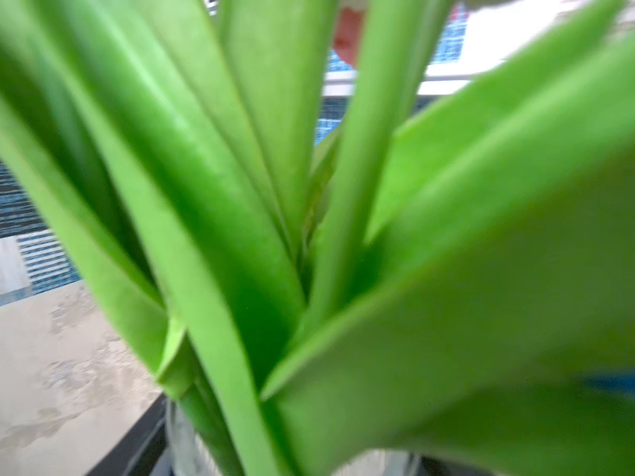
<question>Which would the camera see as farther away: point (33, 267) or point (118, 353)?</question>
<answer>point (33, 267)</answer>
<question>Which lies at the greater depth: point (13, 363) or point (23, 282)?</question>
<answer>point (23, 282)</answer>
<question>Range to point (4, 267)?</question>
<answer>approximately 47.9 centimeters</answer>
